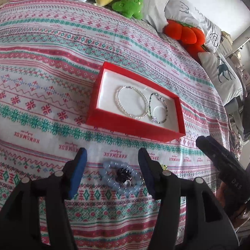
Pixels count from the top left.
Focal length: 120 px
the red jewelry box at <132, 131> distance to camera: 8 in.
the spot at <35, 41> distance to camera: 6 in.
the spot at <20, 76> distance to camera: 5 in.
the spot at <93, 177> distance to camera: 6 in.
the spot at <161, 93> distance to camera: 9 in.
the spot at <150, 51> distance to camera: 13 in.
